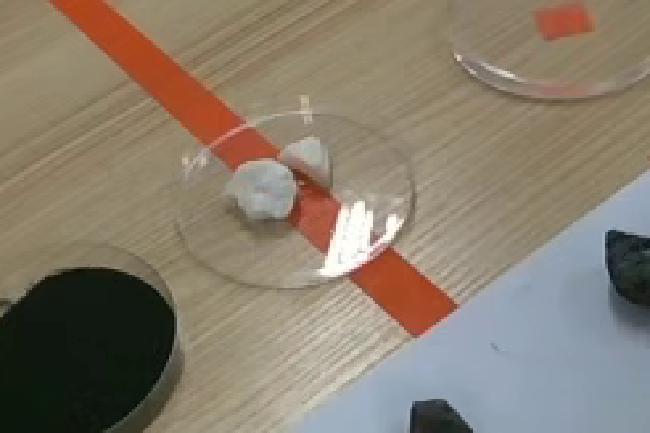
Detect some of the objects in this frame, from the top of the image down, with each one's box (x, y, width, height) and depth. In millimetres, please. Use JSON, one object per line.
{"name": "clear petri dish", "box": [174, 103, 241, 185], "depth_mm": 375}
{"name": "white rock", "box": [280, 137, 53, 53], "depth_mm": 387}
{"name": "white rock", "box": [225, 161, 74, 61], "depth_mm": 378}

